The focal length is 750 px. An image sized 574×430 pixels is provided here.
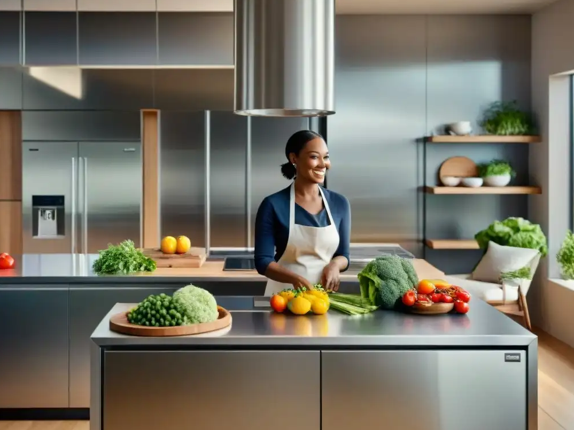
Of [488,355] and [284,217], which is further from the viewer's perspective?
[284,217]

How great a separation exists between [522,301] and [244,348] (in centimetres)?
373

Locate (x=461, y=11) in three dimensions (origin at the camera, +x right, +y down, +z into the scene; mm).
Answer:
(1535, -1793, 6585)

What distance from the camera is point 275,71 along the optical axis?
3467 mm

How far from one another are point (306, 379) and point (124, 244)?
2.03 meters

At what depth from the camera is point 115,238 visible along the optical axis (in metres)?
6.48

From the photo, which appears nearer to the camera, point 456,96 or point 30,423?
point 30,423

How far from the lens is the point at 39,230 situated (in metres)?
6.44

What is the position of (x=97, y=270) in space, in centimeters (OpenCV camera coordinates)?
(-108, 32, 425)

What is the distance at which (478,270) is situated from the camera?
614cm

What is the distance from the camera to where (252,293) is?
4227mm

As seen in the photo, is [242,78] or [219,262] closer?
[242,78]

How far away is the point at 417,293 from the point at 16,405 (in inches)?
98.0

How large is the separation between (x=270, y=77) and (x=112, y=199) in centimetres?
333

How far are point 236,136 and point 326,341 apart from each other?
163 inches

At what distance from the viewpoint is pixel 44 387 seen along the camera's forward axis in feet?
13.8

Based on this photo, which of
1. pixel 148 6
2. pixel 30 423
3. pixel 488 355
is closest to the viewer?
pixel 488 355

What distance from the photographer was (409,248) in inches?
270

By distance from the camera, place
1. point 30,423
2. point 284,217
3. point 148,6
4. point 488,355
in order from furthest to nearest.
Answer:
point 148,6
point 30,423
point 284,217
point 488,355

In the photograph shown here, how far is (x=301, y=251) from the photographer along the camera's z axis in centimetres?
355

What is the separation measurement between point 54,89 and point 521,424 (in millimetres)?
5069

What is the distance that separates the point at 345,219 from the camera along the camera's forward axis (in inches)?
139

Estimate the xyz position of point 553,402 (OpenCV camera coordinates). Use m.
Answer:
(1.60, 1.13, 4.50)
